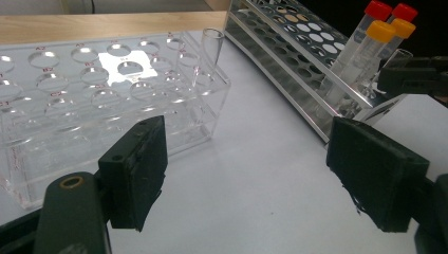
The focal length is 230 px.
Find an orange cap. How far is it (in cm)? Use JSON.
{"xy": [379, 32], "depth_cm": 19.5}
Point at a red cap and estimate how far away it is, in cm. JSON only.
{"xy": [378, 10], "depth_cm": 21.4}
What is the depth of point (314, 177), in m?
0.236
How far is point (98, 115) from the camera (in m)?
0.137
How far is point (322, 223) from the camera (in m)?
0.204
